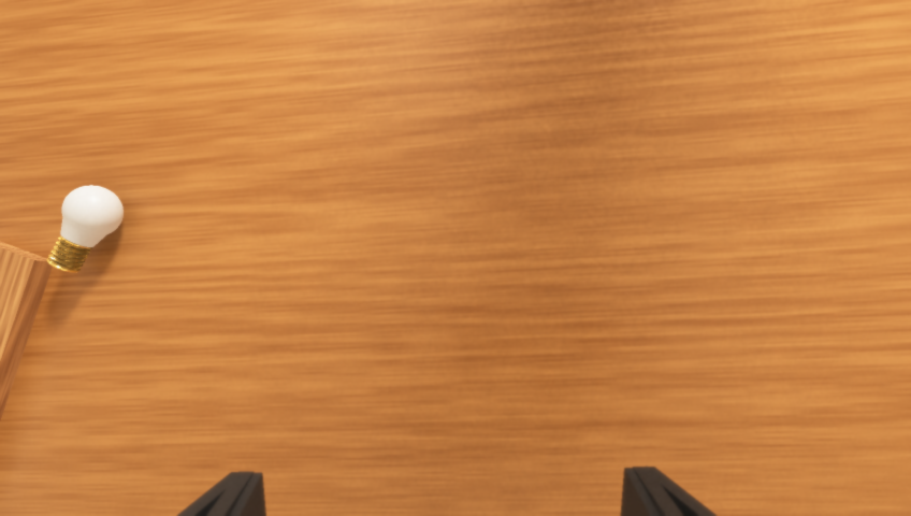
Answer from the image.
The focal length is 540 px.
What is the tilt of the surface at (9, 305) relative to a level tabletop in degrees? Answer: 0
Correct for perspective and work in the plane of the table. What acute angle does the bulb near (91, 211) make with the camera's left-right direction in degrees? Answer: 60
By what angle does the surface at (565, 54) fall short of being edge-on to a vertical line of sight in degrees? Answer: 90
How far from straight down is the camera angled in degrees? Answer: 8
